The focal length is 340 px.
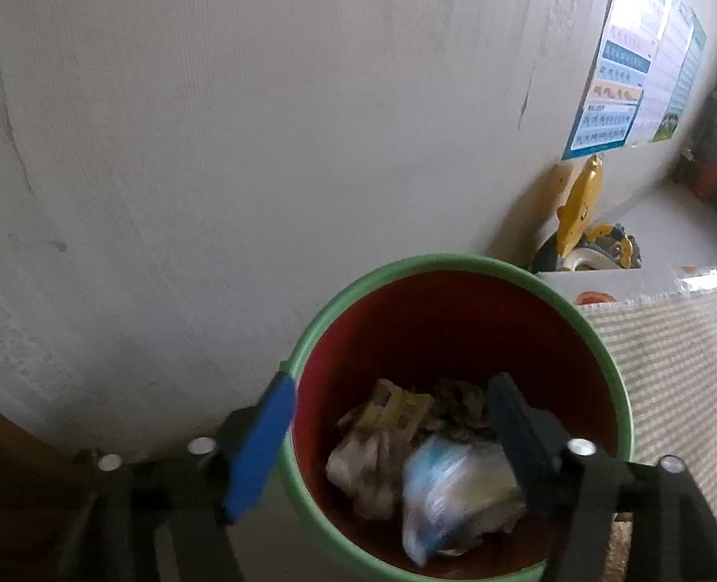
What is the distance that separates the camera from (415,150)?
1.235 feet

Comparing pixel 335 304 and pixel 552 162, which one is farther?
pixel 552 162

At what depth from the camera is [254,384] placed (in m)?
0.534

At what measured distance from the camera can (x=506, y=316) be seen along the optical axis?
0.268 metres

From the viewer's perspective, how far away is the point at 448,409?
32.9 cm

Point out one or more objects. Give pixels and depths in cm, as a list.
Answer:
- yellow-labelled scrap (404, 408): 30.9 cm
- pale textured wall (226, 113): 24.0 cm
- blurred blue-and-white plastic wrapper (451, 497): 15.8 cm
- crumpled printed paper ball (362, 466): 27.1 cm

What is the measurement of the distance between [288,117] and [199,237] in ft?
0.464

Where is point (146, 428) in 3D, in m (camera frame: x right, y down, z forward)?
(-0.357, 0.224, 0.454)

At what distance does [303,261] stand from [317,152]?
140 mm

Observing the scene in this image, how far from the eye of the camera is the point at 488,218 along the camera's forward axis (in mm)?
568

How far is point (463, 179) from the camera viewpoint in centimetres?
46.0

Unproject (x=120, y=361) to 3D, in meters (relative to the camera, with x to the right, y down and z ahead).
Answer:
(-0.298, 0.085, 0.345)

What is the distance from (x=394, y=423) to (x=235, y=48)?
1.140 feet

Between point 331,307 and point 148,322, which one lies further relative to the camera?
point 148,322

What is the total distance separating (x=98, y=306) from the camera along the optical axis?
28.3 cm

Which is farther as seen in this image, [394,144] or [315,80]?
[394,144]

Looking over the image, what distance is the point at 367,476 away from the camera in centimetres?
26.7

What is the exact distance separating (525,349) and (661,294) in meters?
0.202
